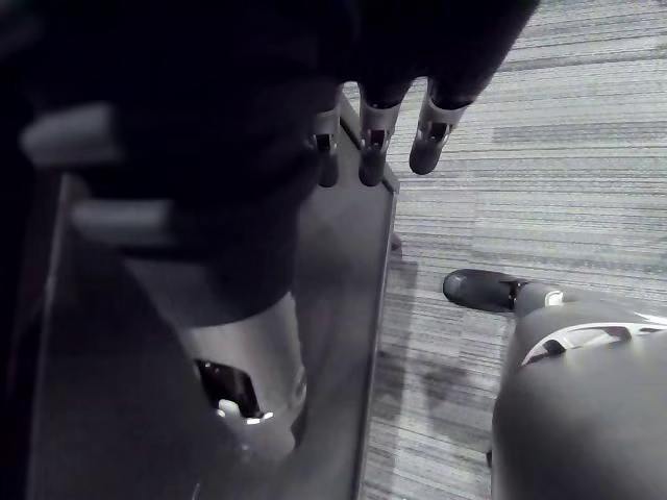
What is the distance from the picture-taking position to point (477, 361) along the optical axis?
0.562 meters

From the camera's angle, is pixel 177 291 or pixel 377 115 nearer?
pixel 177 291

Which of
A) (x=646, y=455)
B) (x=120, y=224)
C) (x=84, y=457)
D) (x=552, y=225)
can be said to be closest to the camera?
(x=120, y=224)

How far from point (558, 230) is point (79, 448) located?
0.658m

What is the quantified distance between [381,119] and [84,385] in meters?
0.129

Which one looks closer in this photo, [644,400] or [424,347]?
[644,400]

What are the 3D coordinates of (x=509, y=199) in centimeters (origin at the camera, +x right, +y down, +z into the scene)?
(33.0, -11.0, 56.2)

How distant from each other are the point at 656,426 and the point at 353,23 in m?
0.177

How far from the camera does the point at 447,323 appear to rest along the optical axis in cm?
58.8

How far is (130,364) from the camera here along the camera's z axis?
0.298 feet

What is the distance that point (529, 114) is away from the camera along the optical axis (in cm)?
55.8

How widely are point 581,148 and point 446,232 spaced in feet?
0.832

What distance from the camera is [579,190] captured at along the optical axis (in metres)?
0.527

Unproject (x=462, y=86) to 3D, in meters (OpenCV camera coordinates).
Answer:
(0.041, -0.051, 0.093)

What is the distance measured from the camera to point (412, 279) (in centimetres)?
61.6

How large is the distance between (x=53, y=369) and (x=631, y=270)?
0.710m

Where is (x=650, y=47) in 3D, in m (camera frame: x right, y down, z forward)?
(0.541, -0.353, 0.498)

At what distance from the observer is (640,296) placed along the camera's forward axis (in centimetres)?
49.9

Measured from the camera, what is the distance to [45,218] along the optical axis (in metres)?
0.075

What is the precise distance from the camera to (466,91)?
0.327 ft

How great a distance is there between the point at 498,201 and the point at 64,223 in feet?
2.058

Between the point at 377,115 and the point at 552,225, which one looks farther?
the point at 552,225

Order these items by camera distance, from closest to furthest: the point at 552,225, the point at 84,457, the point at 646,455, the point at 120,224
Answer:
the point at 120,224 < the point at 84,457 < the point at 646,455 < the point at 552,225
